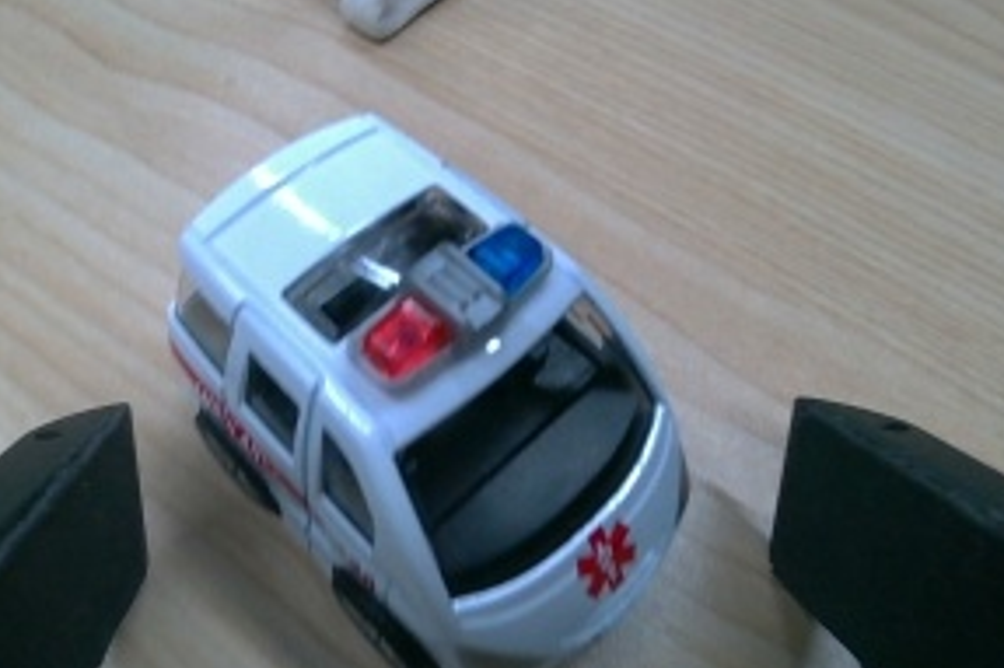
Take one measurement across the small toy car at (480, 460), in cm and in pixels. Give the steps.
Real size ≈ 6.2 cm
Edge pixels: (242, 175), (614, 620)
Size in the image = √((614 - 242)² + (620 - 175)²) = 580 px
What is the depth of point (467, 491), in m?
0.076
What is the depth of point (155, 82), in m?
0.142
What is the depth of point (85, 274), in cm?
12.2
